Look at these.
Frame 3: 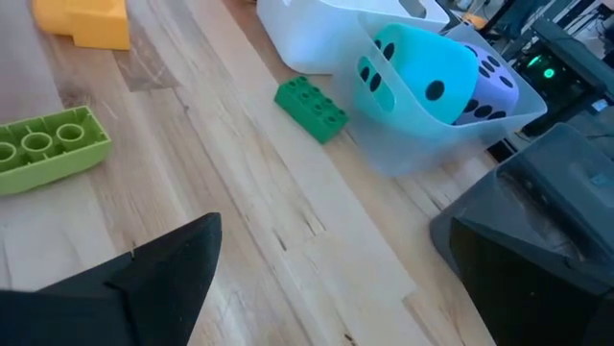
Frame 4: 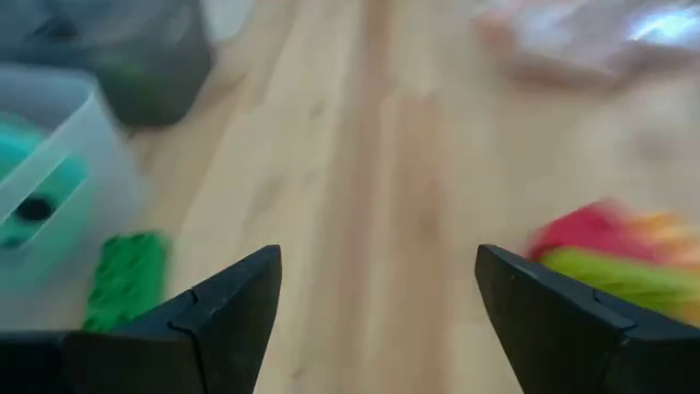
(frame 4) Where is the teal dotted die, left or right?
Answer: left
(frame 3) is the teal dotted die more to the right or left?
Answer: right
